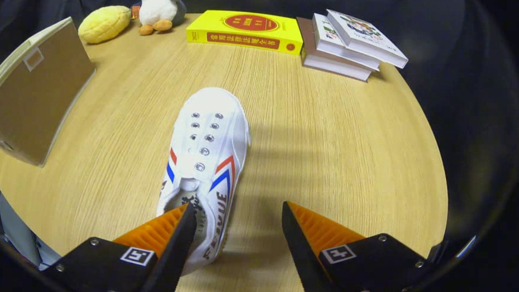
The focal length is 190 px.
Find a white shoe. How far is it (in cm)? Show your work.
Pixel: (211, 128)
Opposite edges: (165, 172), (235, 190)
Size in pixels = √((235 - 165)² + (190 - 172)²) = 72 px
Physical size ≈ 6.8 cm
Depth = focal length · physical size / size in pixels = 190 · 6.8 / 72 = 17.9 cm
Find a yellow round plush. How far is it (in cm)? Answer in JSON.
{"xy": [108, 20], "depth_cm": 38.5}
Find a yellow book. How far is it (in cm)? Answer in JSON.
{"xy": [248, 29], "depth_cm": 38.7}
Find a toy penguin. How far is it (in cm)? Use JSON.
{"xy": [163, 8], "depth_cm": 40.1}
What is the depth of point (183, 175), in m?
0.166
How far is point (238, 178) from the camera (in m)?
0.221
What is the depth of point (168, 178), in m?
0.167
